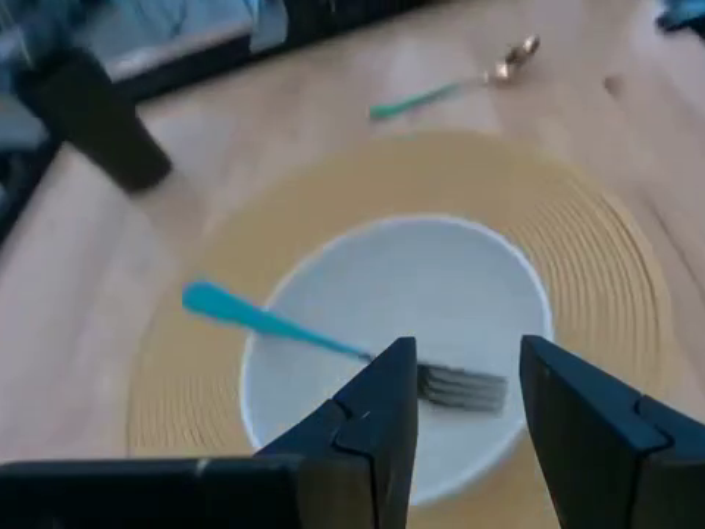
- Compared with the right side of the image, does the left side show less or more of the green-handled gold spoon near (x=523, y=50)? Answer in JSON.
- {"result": "less"}
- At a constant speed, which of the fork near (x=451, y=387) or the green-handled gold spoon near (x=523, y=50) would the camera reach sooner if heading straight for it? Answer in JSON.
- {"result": "the fork"}
